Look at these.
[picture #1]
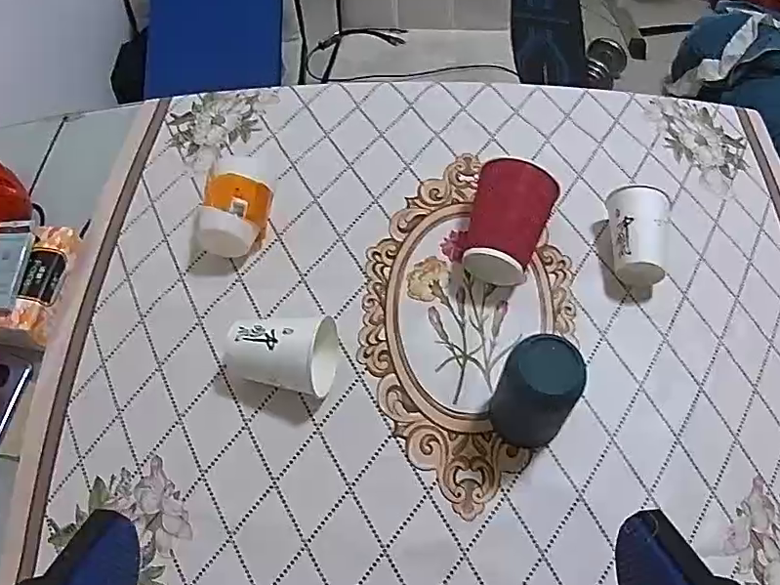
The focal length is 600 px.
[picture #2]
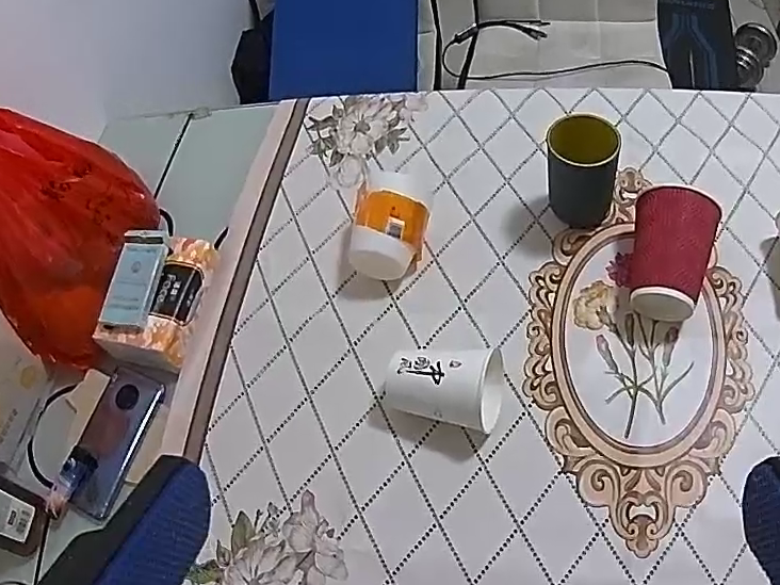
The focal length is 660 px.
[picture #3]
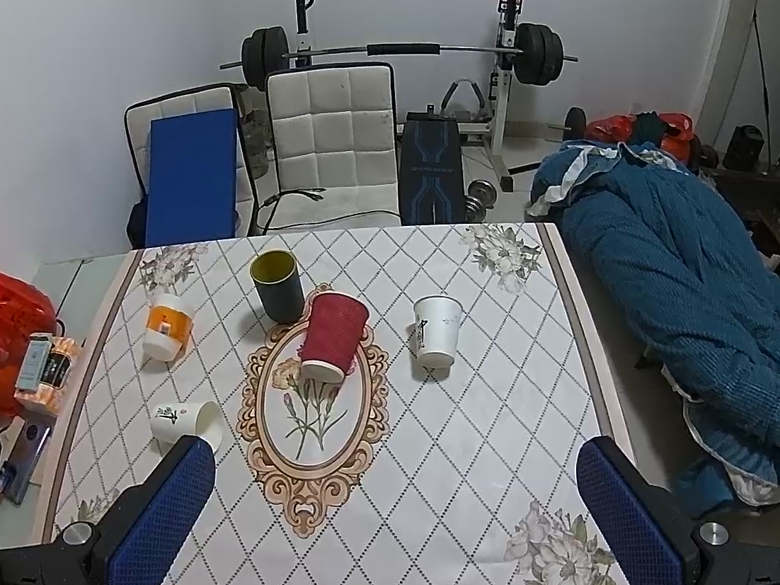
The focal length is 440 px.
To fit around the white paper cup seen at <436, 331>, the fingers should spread 60 millimeters.
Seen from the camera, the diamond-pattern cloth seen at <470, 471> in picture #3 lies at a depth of 525 millimeters.
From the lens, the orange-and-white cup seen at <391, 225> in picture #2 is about 610 millimeters away.
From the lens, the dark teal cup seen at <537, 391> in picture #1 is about 428 millimeters away.
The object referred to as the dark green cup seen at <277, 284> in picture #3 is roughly 119 millimeters long.
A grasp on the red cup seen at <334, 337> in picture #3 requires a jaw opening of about 73 millimeters.
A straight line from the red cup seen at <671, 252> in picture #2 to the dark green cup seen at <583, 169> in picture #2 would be 109 millimeters long.
